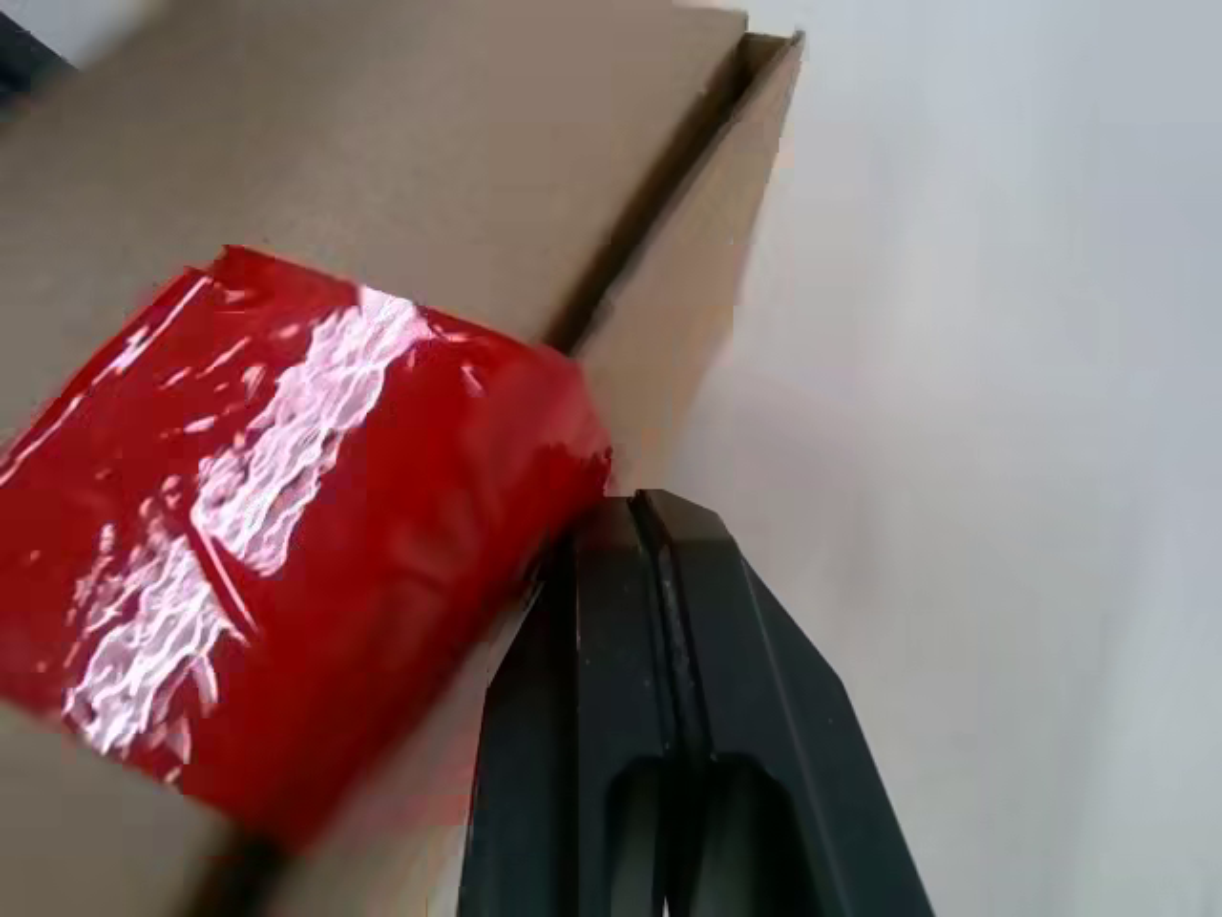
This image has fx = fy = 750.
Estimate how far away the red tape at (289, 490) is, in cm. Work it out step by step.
True size: about 4.5 cm
Edge pixels: (86, 740), (436, 311)
Size in pixels = sqrt((436 - 86)^2 + (740 - 311)^2) = 554 px
Depth = focal length * true size / size in pixels = 750 * 4.5 / 554 = 6.1 cm
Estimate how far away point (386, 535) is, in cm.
6.3
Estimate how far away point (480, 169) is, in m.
0.086
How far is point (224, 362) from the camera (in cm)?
7.0
